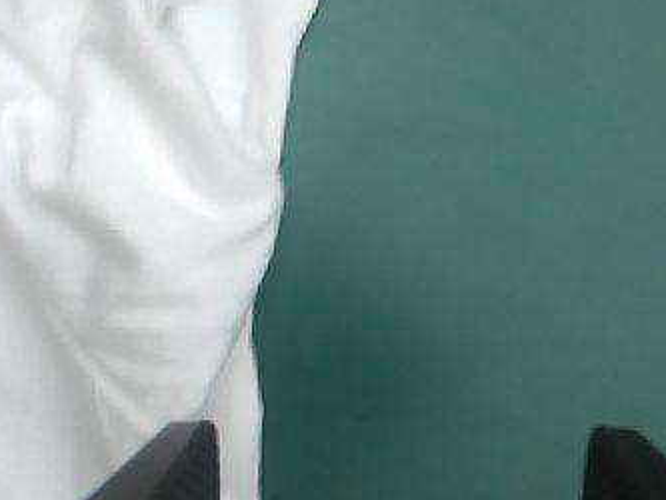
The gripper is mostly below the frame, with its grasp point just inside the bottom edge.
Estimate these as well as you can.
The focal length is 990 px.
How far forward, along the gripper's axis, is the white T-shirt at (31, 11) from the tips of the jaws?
About 140 mm
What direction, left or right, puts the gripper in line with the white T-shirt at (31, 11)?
Left
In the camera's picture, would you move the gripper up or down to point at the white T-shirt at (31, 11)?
Up
